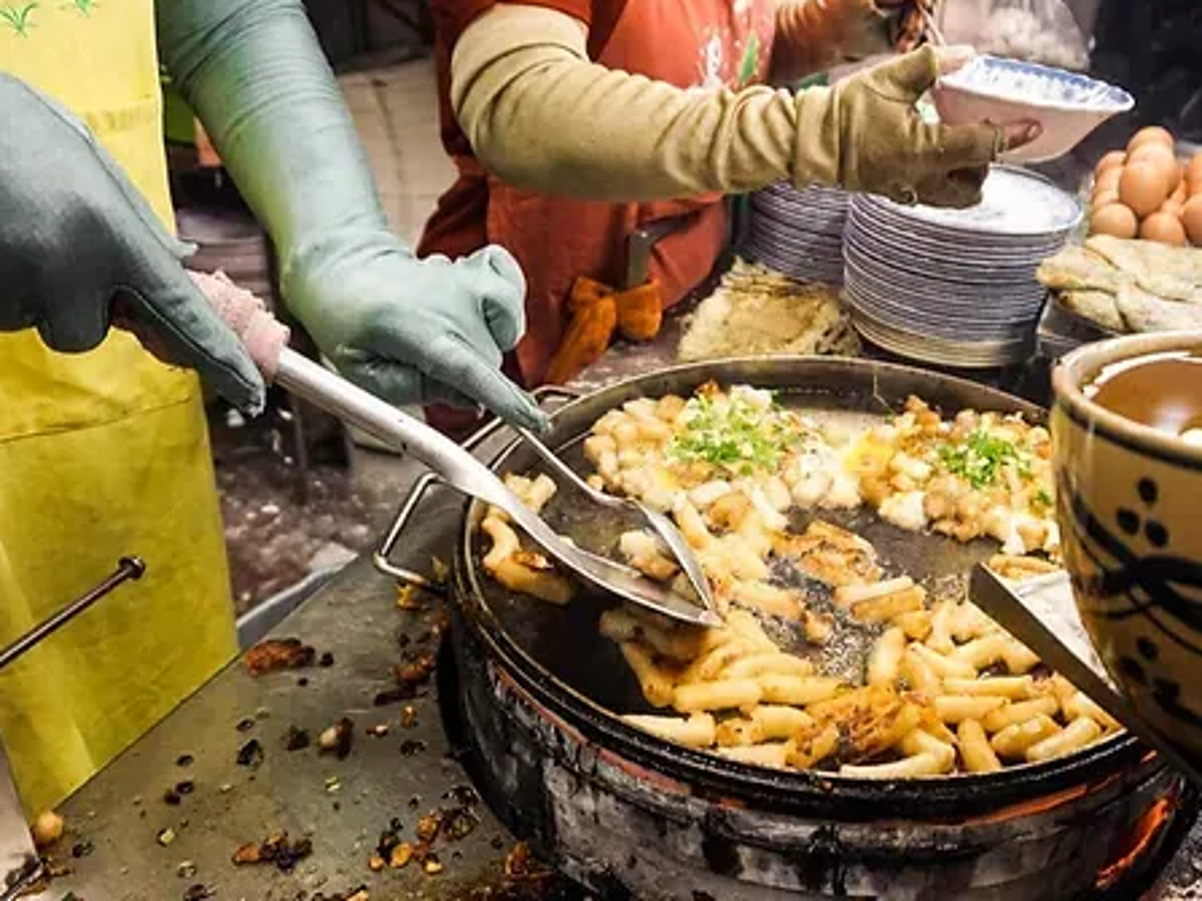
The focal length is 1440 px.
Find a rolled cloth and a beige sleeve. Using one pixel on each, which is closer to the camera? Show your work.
Rolled cloth: at (246, 321), depth: about 78.0 cm
Beige sleeve: at (606, 119), depth: about 99.5 cm
Depths: 78.0 < 99.5
Closer to the camera: rolled cloth
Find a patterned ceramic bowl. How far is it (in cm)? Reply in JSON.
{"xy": [1028, 103], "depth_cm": 107.3}
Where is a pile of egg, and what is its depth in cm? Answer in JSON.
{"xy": [1197, 205], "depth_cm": 144.8}
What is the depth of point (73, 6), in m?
0.901
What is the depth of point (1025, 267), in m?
1.279
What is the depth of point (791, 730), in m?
0.782
